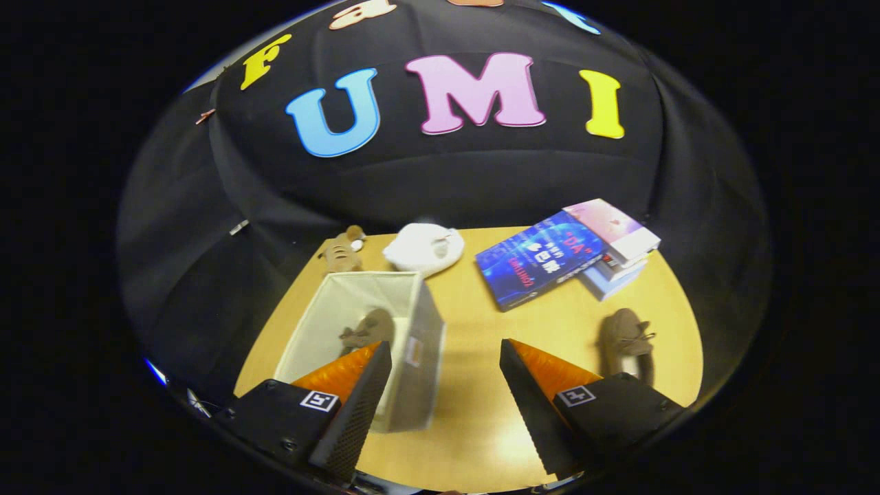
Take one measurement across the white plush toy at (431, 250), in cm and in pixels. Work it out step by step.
Actual size ≈ 16.7 cm
Edges: (392, 241), (459, 258)
Apparent size = √((459 − 392)² + (258 − 241)²) = 69 px
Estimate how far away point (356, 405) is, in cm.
6.9
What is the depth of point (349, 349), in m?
0.394
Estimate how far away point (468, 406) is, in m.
0.294
